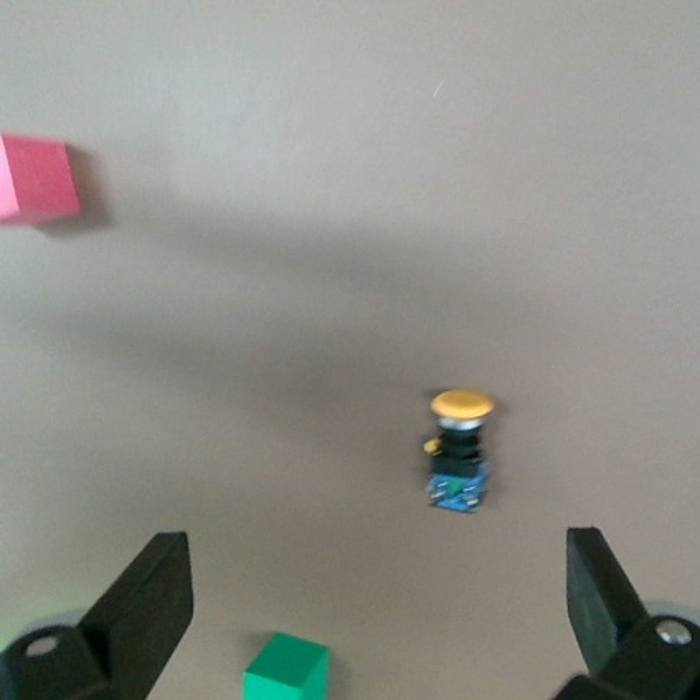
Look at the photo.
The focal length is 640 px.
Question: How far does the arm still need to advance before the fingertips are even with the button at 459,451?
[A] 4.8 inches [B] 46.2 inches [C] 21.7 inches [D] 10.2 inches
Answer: D

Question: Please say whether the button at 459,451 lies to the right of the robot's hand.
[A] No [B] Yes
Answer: B

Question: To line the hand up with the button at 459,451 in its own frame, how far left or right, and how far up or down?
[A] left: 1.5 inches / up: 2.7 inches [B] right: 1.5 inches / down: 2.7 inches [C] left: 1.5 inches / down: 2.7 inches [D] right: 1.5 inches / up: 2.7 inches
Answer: B

